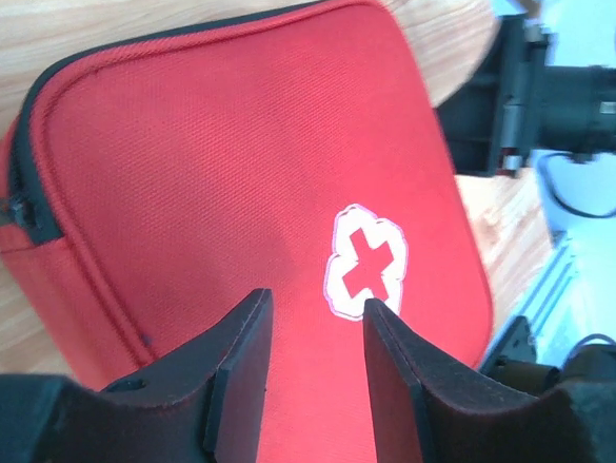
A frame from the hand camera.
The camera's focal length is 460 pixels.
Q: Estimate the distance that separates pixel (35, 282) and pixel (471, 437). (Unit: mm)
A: 181 mm
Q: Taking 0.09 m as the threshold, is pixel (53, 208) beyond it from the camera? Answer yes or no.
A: yes
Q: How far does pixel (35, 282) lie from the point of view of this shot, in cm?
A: 17.9 cm
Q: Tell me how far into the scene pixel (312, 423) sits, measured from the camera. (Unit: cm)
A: 19.9 cm
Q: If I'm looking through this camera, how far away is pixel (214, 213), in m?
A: 0.177 m
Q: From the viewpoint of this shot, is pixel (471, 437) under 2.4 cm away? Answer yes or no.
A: no
